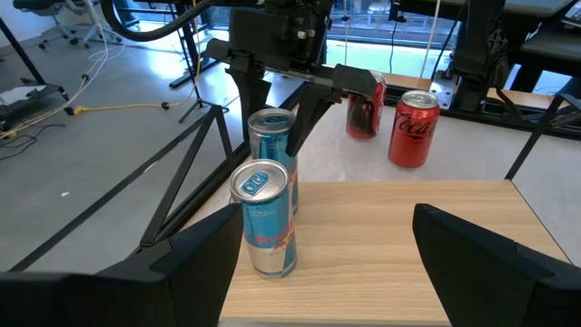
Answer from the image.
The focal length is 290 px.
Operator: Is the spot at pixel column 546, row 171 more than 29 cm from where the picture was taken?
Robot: Yes.
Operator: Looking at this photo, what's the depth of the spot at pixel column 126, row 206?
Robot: Roughly 162 cm from the viewpoint.
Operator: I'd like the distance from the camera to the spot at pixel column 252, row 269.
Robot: 33 cm, roughly.
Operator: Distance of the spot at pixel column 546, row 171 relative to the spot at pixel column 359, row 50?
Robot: Estimated: 239 cm.
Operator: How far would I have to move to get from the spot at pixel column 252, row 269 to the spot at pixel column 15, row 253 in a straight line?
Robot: Roughly 175 cm.
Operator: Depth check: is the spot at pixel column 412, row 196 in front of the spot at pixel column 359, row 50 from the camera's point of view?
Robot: Yes.
